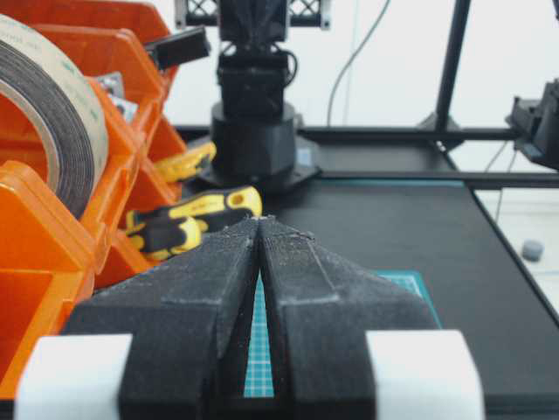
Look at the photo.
> Is point column 129, row 251 nearer than 20 cm to the camera or not?
A) Yes
B) No
B
> Pick the nearer of point column 303, row 199 and point column 250, row 61.
A) point column 303, row 199
B) point column 250, row 61
B
> Ranking point column 174, row 158 and point column 37, row 201 by distance from the camera, which comes out farther?
A) point column 37, row 201
B) point column 174, row 158
B
> Of point column 226, row 164 and point column 89, row 23, which is a longer way from the camera?
A) point column 226, row 164
B) point column 89, row 23
A
